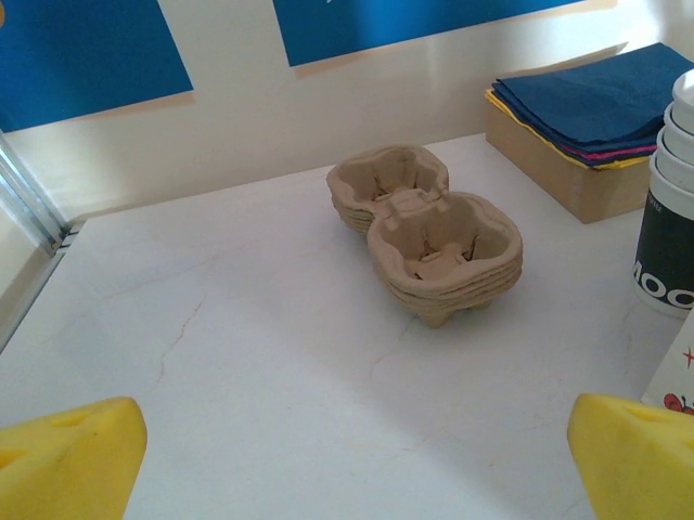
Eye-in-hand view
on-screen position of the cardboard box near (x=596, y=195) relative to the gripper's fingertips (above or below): Above.
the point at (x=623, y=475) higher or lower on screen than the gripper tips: Lower.
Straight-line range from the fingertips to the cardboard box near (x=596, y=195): 15.0 in.
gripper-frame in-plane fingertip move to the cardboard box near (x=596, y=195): 8.8 in right, 1.7 in down.
